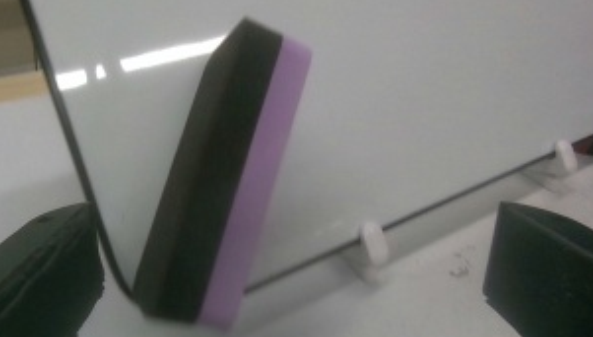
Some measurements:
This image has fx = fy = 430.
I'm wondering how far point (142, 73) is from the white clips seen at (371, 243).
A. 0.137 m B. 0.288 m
A. 0.137 m
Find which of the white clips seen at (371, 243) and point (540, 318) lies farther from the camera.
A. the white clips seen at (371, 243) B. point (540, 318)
A. the white clips seen at (371, 243)
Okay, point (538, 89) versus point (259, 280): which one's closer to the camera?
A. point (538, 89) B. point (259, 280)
B. point (259, 280)
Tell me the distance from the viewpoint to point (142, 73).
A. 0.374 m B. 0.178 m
B. 0.178 m
